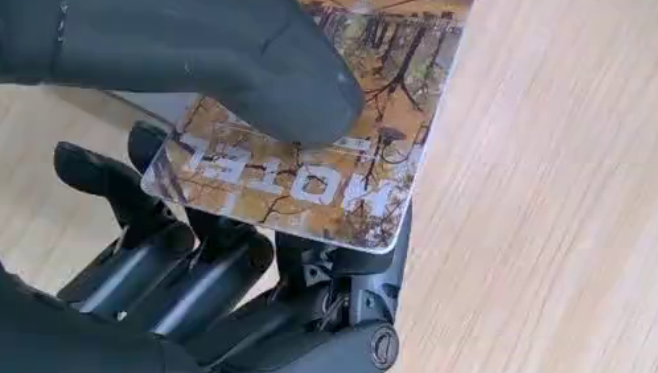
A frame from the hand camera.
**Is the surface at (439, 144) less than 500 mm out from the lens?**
Yes

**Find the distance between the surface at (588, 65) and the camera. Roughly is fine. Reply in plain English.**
The range from the camera to the surface at (588, 65) is 288 mm.

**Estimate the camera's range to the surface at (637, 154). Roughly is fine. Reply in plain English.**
The surface at (637, 154) is at a depth of 300 mm.

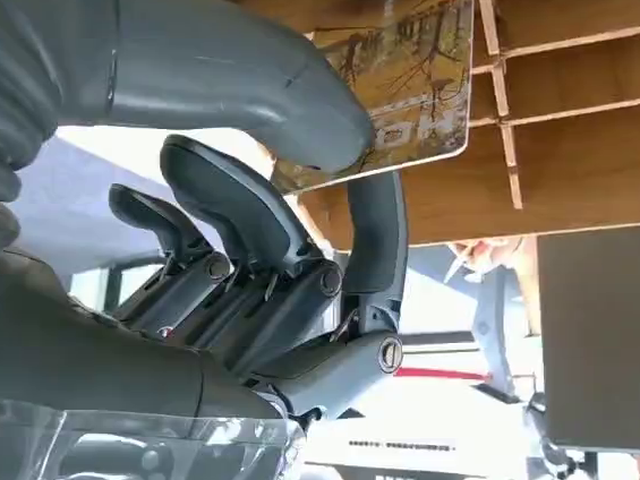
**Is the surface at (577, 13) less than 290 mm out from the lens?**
Yes

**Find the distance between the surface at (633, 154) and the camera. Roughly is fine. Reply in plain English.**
The range from the camera to the surface at (633, 154) is 213 mm.

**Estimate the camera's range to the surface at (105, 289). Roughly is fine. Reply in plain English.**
The surface at (105, 289) is at a depth of 3799 mm.

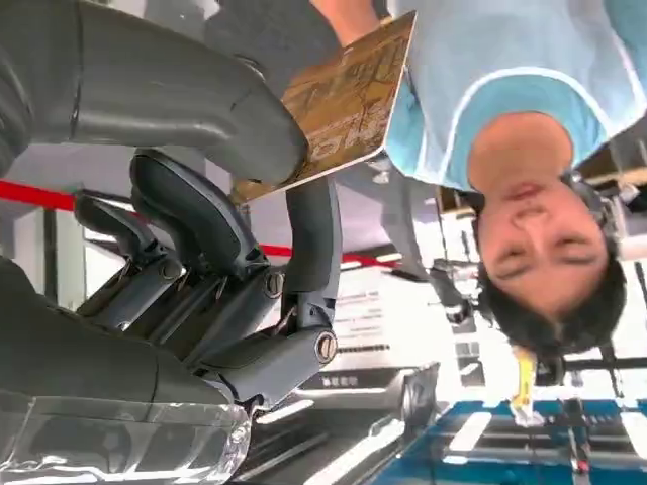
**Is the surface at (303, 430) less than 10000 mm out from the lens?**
Yes

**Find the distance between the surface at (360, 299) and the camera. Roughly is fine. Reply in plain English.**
The range from the camera to the surface at (360, 299) is 6995 mm.

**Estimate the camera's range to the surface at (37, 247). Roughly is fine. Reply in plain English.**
The surface at (37, 247) is at a depth of 3452 mm.

